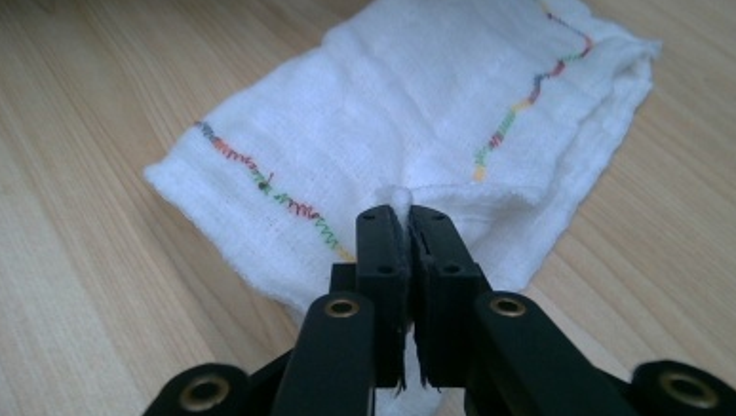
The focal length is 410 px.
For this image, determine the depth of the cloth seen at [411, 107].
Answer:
From the lens, the cloth seen at [411, 107] is about 180 millimetres away.
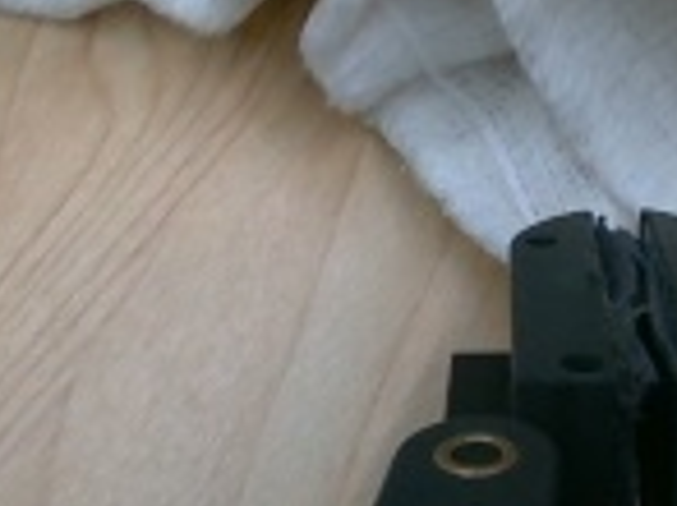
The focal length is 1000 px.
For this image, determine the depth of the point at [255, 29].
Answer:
From the lens, the point at [255, 29] is about 137 millimetres away.
